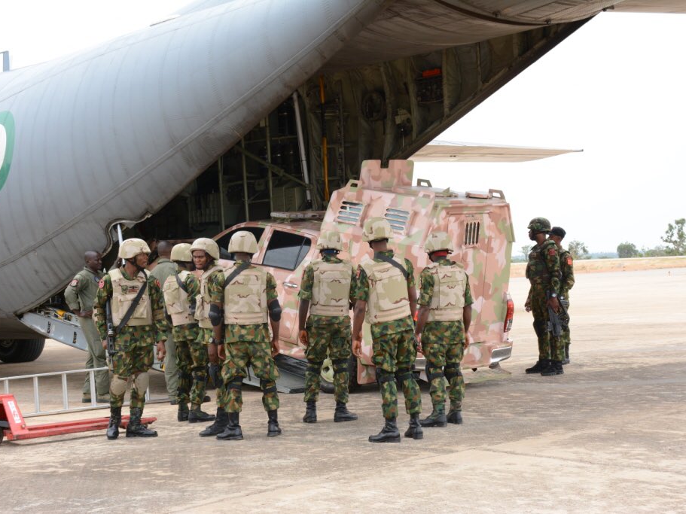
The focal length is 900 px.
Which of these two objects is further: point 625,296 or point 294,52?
point 625,296

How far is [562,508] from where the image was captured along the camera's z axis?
5.50m

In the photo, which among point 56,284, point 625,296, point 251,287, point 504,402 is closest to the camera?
point 251,287

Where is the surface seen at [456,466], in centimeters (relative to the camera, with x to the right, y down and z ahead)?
(86, 159, 682)

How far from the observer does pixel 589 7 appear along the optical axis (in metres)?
10.6

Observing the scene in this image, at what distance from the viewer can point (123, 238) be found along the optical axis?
1215 centimetres

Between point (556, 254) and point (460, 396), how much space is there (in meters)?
3.97

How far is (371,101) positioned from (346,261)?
17.0 feet

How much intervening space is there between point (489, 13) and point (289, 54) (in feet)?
7.71

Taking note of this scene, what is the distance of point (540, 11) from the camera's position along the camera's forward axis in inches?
410

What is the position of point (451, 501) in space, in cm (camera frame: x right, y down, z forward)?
(69, 156, 576)

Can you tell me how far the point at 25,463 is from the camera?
7.70 meters

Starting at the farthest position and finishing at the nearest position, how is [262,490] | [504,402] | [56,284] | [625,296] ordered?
[625,296] > [56,284] > [504,402] > [262,490]

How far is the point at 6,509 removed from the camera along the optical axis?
6066 mm

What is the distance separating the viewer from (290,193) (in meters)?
13.7

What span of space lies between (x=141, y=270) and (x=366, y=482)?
11.6ft

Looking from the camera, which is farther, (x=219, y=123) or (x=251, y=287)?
(x=219, y=123)

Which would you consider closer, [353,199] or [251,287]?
[251,287]

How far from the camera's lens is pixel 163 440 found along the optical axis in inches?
335

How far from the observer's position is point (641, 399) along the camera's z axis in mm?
9721

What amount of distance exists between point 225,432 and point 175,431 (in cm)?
82

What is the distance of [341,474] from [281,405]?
3688 millimetres

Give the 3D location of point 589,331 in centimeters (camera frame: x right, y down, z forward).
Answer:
(509, 154, 1868)
